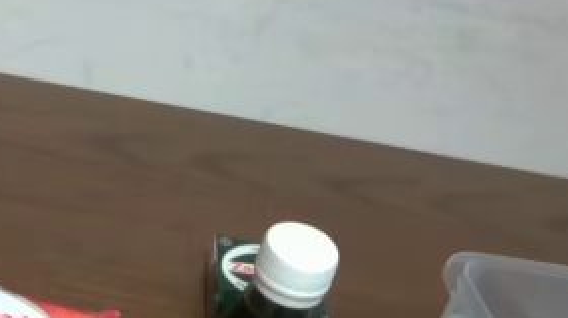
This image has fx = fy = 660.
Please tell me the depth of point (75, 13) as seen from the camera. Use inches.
21.7
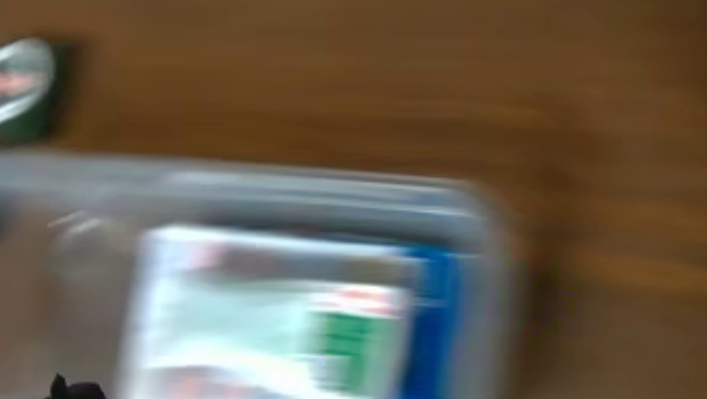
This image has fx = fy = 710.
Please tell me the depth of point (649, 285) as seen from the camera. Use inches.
12.5
